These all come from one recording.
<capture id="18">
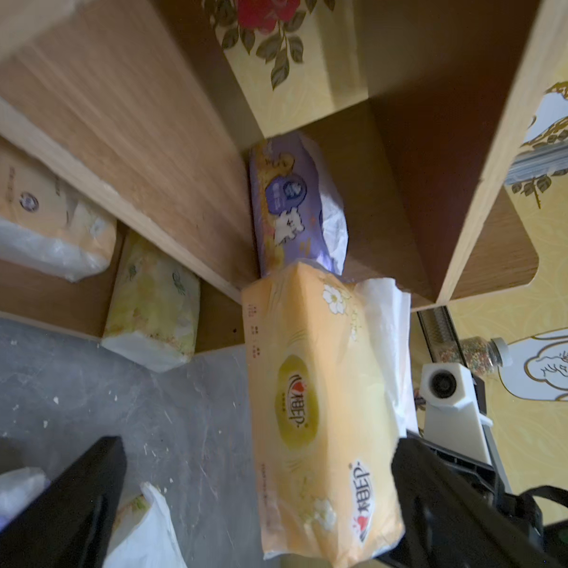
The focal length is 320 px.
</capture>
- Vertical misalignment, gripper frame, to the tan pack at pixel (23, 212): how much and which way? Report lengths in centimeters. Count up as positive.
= +3.3
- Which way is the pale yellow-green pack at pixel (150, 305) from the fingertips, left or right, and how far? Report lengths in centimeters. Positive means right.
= -9.4
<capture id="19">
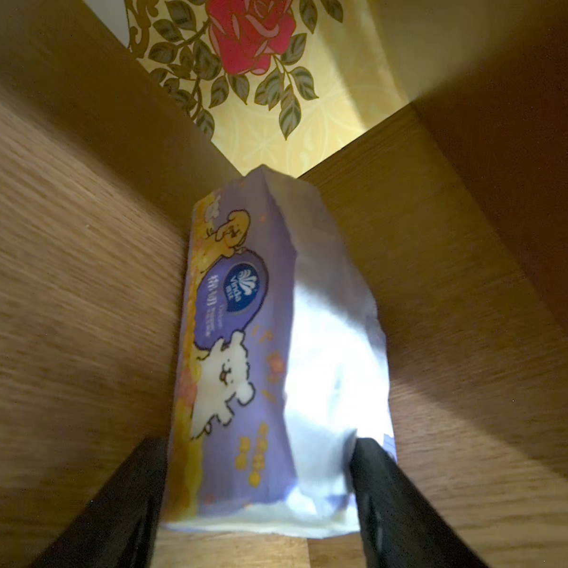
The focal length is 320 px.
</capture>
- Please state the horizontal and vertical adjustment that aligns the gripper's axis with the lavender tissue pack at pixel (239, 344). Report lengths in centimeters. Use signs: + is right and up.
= [-0.5, +2.2]
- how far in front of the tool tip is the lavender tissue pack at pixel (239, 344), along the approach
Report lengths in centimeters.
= 2.2
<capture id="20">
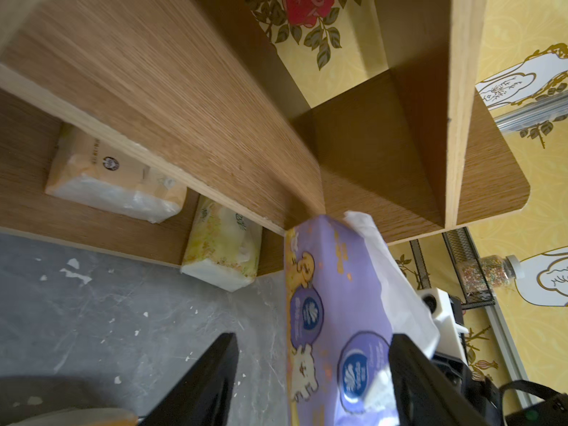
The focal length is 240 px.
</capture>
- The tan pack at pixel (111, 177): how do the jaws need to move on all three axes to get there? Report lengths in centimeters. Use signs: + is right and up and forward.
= [-16.4, +2.1, +12.8]
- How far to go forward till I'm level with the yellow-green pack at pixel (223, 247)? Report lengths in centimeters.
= 17.5
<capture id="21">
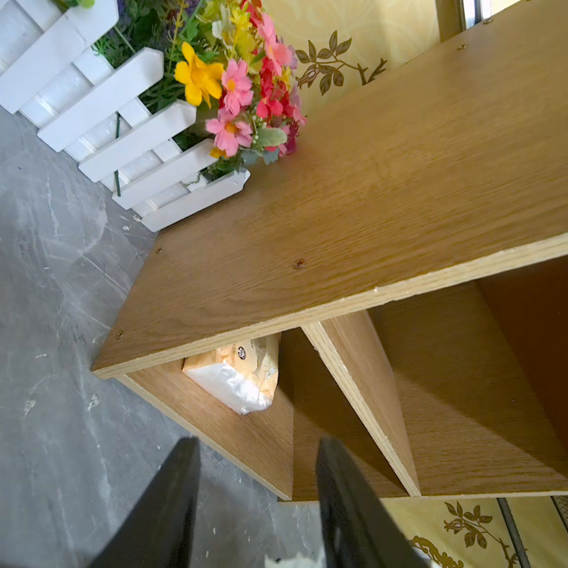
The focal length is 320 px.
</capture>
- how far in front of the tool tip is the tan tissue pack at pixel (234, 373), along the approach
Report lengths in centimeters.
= 15.0
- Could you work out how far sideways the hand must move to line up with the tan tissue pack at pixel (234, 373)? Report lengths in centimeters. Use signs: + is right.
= -1.6
